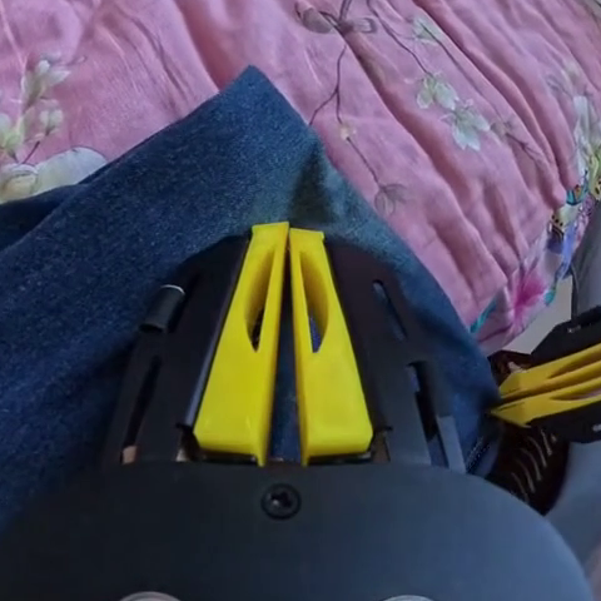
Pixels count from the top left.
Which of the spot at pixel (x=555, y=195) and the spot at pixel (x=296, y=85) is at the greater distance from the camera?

The spot at pixel (x=555, y=195)

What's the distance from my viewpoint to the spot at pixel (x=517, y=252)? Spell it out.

Thirty centimetres

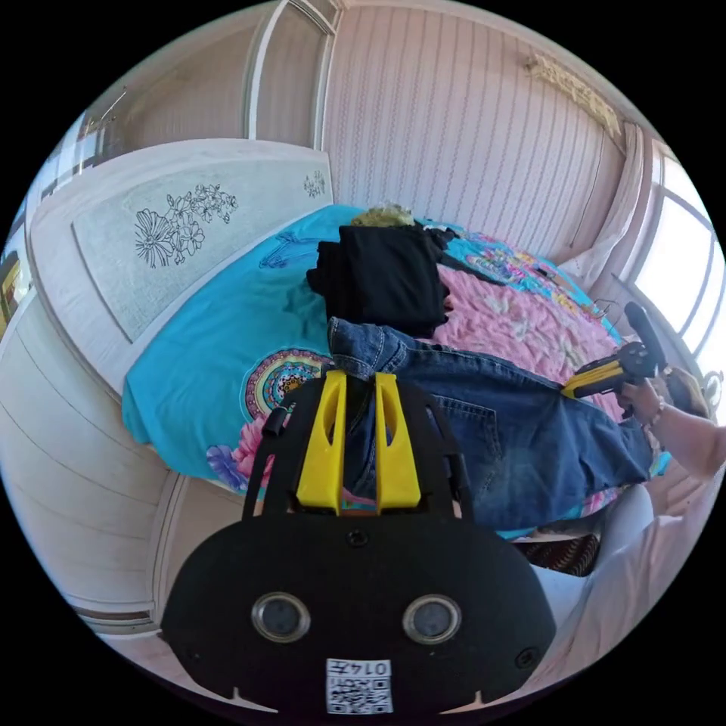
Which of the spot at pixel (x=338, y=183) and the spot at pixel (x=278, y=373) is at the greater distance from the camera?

The spot at pixel (x=338, y=183)

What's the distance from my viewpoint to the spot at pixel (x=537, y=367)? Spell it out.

Sixty centimetres

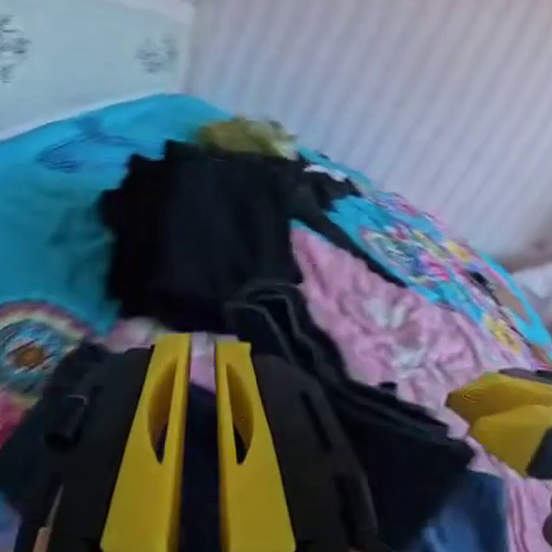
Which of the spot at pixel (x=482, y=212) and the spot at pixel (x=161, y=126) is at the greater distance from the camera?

The spot at pixel (x=482, y=212)

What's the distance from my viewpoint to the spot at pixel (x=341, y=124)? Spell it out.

Two hundred forty-two centimetres

